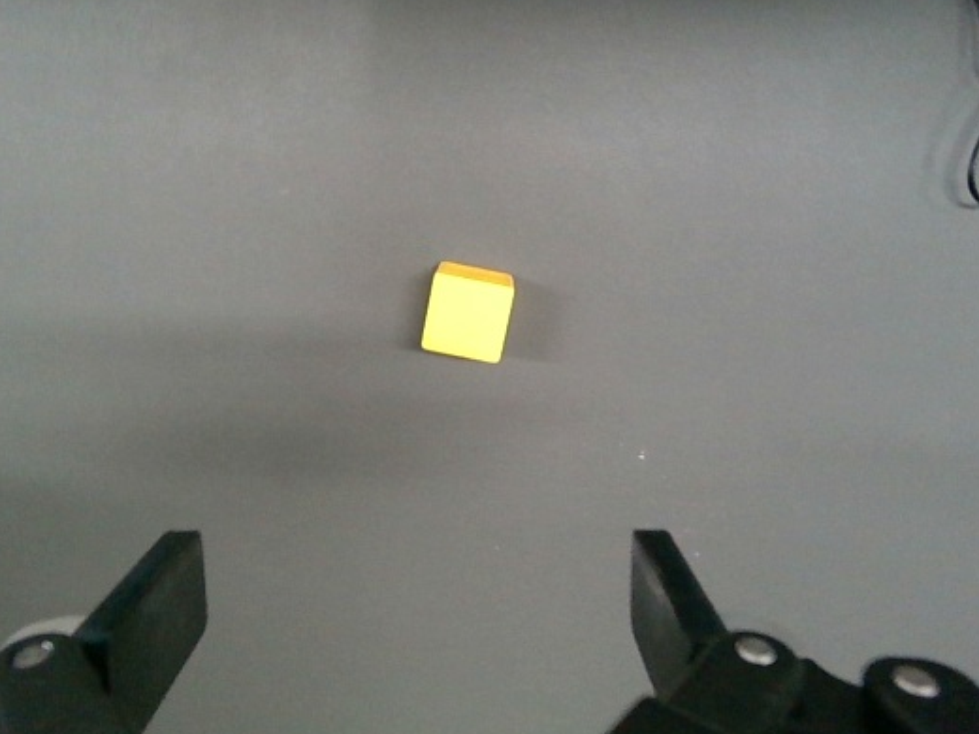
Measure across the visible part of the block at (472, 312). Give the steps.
True size ≈ 5.1 cm
Opposite edges: (428, 305), (509, 319)
Size in pixels = sqrt((509 - 428)^2 + (319 - 305)^2) = 82 px
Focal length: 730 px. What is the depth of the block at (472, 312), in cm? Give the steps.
Distance = focal length * true size / size in pixels = 730 * 5.1 / 82 = 45.4 cm
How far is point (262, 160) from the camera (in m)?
0.492
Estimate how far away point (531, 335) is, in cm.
50.5
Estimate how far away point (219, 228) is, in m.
0.502
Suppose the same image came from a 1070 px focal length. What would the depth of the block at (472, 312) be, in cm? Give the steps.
Distance = focal length * true size / size in pixels = 1070 * 5.1 / 82 = 66.5 cm
